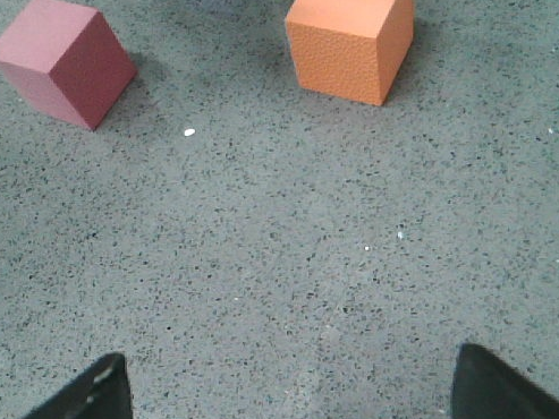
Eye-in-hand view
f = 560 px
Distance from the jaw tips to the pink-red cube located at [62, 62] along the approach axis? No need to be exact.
28 cm along the approach axis.
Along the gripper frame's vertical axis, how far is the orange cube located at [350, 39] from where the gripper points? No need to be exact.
The gripper's vertical error to the orange cube located at [350, 39], expressed in its own frame, is 7 cm up.
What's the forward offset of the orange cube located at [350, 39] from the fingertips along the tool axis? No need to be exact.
Something like 25 cm.
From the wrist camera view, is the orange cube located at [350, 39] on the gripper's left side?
No
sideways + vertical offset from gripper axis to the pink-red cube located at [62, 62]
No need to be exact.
Move the gripper 15 cm left and 5 cm up.
